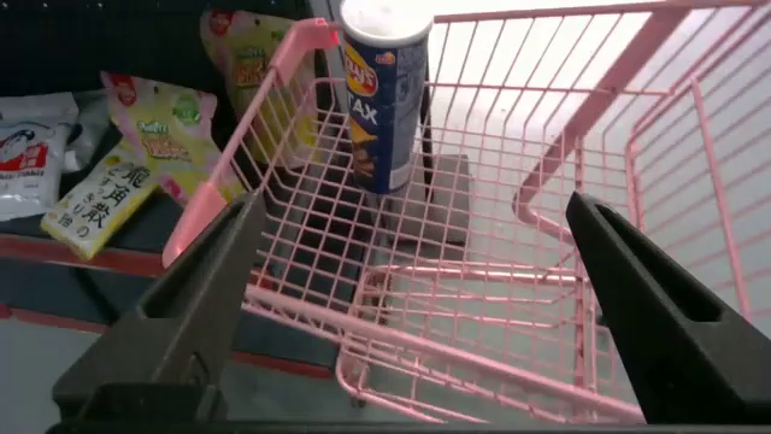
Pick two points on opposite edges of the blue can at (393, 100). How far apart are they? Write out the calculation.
Physical span: about 6.4 cm
Endpoints: (348, 95), (421, 103)
Span in the image = sqrt((421 - 348)^2 + (103 - 95)^2) = 73 px
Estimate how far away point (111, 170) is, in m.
0.60
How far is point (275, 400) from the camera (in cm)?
90.4
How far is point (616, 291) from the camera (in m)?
0.09
